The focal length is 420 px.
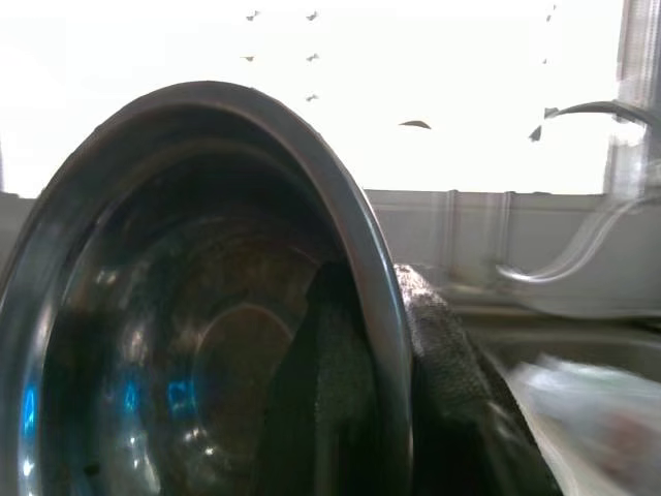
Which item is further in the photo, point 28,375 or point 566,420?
point 566,420

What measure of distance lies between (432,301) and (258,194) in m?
0.068

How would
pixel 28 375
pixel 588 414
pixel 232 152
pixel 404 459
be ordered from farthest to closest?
pixel 588 414 → pixel 28 375 → pixel 232 152 → pixel 404 459

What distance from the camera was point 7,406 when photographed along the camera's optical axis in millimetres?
133

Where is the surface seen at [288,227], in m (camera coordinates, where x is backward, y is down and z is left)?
(-0.125, -0.005, 0.013)

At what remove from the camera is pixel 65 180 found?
0.128 meters

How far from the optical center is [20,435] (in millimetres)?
134

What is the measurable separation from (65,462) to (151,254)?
7.4cm

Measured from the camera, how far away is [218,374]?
0.142m

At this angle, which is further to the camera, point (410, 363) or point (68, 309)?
point (68, 309)

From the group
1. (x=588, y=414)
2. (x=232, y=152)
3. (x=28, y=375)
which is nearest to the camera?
(x=232, y=152)

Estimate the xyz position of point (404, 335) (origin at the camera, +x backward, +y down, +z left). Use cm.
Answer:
(-6.4, 1.4, -1.1)

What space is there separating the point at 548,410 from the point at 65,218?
449 mm

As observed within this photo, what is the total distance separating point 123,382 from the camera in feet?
0.492

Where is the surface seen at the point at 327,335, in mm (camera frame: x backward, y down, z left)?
(-65, 14, 1)

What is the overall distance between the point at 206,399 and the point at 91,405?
4.2cm

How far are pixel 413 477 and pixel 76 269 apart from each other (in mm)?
133

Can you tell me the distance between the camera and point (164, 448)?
14.5 cm

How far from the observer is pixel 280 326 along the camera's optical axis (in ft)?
0.425

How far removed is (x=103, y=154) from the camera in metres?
0.124

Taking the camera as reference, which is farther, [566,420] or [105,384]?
[566,420]

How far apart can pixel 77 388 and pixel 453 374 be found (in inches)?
5.59

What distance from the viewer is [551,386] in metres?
0.421
